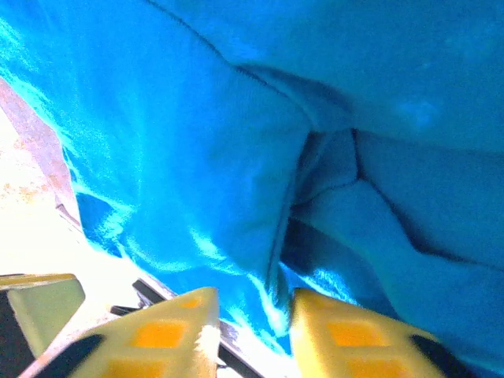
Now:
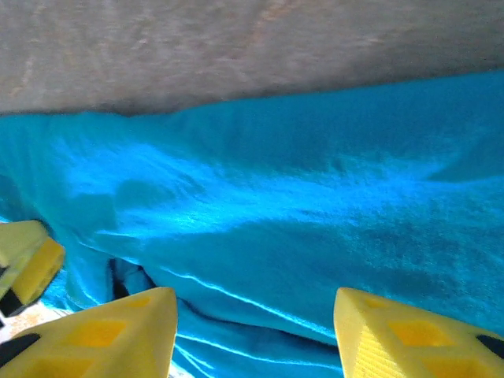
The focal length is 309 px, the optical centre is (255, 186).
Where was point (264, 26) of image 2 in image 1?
out of view
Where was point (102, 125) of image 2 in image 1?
out of view
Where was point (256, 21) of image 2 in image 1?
out of view
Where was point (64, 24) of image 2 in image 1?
out of view
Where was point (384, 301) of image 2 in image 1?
on the gripper
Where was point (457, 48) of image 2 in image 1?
out of view
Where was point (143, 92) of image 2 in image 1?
out of view
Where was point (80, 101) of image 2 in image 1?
out of view
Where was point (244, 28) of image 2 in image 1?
out of view
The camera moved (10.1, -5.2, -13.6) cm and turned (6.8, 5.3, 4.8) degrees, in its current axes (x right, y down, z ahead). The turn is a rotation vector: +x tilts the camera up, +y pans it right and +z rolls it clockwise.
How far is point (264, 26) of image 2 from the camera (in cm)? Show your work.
In image 1: out of view, so can't triangulate
Depth by eye: about 8.5 cm
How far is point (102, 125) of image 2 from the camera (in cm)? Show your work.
In image 1: out of view, so can't triangulate
Depth by eye: about 14.5 cm
